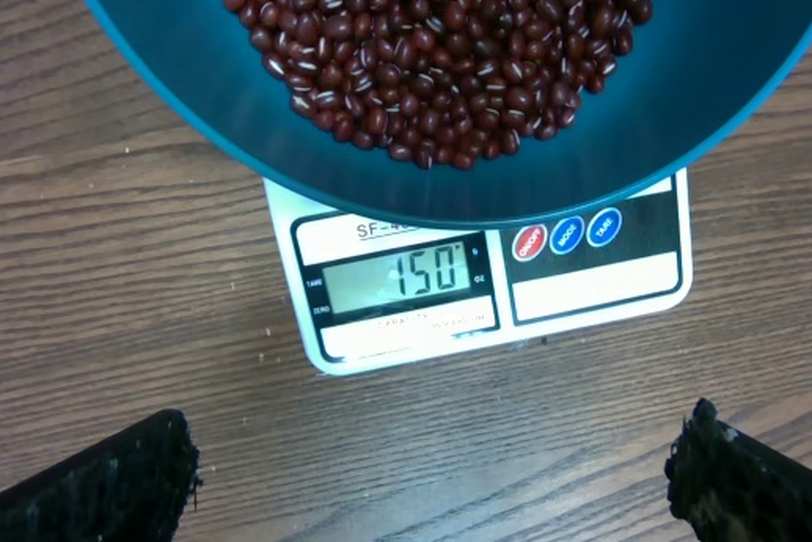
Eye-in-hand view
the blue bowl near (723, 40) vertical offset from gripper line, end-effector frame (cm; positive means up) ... 6.6
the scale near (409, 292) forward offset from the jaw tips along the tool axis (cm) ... 9.5
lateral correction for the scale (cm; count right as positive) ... -1.3
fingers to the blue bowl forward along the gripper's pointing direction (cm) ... 6.6
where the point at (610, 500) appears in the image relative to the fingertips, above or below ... below
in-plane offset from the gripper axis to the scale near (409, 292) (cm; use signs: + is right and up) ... [-1.3, -2.2]
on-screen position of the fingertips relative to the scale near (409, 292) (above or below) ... below
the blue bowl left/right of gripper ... right
